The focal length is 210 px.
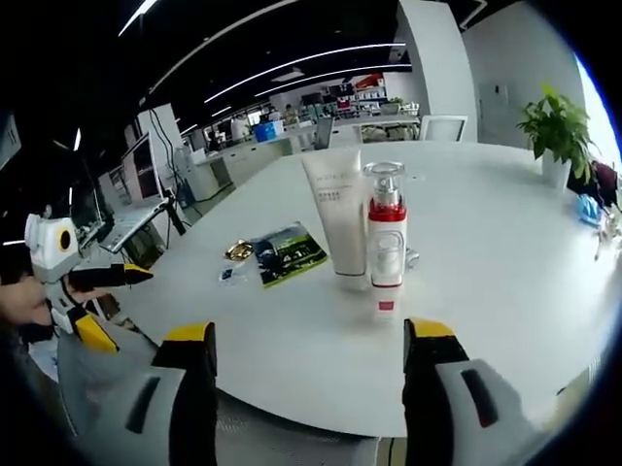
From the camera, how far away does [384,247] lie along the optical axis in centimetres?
15.6

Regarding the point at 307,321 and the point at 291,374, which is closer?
the point at 291,374

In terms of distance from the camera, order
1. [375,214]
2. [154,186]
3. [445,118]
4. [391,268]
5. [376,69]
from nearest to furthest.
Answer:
1. [391,268]
2. [375,214]
3. [154,186]
4. [445,118]
5. [376,69]

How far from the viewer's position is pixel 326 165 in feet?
0.62

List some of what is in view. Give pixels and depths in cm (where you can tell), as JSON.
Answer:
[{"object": "potted plant", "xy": [556, 131]}, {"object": "clear pump bottle", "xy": [386, 233]}, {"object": "green-and-black leaflet", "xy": [288, 252], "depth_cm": 37.6}, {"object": "gold wrapper", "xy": [239, 251], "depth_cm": 42.5}, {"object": "small bottle", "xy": [386, 303], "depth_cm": 17.9}, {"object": "white table", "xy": [505, 291]}]

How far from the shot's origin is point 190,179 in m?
3.24

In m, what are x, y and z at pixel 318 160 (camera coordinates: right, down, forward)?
(0.009, -0.070, 0.189)

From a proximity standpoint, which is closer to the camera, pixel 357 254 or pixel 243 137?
pixel 357 254

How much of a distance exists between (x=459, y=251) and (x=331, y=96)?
5.17m

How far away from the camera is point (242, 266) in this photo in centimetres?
38.0

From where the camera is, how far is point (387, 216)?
0.591 feet

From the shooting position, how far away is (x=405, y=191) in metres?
0.47

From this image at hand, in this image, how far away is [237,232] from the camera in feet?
1.66

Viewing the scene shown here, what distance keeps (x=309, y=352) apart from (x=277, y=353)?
1.57 inches

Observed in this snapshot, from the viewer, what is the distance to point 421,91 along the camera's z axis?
187.1 centimetres

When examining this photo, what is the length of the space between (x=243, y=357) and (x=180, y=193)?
3.97m

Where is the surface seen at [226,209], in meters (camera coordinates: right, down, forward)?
(-0.285, -0.082, 0.673)

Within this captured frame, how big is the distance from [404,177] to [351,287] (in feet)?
1.41
